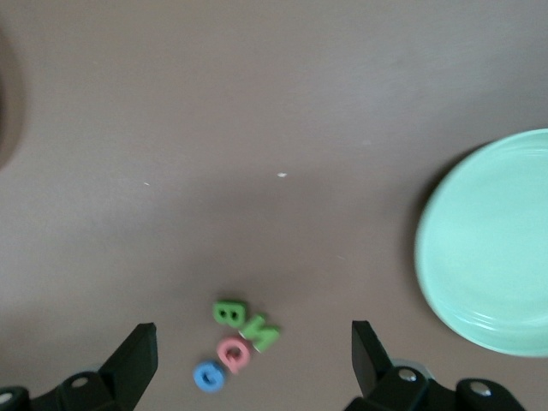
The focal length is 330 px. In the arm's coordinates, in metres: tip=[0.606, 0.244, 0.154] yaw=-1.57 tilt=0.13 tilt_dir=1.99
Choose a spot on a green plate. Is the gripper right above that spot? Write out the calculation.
Green plate: at (482, 244)
Going straight down, the gripper lands at: (283, 240)
Offset right in the picture ≈ 0.183 m
Offset up in the picture ≈ 0.000 m
Picture right, in the arm's axes = (cos(yaw), sin(yaw)) = (cos(-1.57), sin(-1.57)) = (0.001, -1.000)
Picture up, in the arm's axes = (-sin(yaw), cos(yaw)) = (1.000, 0.001)
Move = offset right · picture right + offset up · picture up = 0.183 · (0.001, -1.000) + 0.000 · (1.000, 0.001) = (0.000, -0.183) m
New position = tip + move = (0.606, 0.244) + (0.000, -0.183) = (0.606, 0.061) m
Length of the move = √(0.000² + (-0.183)²) = 0.183 m
Lined up (within 0.02 m)? 0.183 ≥ 0.02, so no
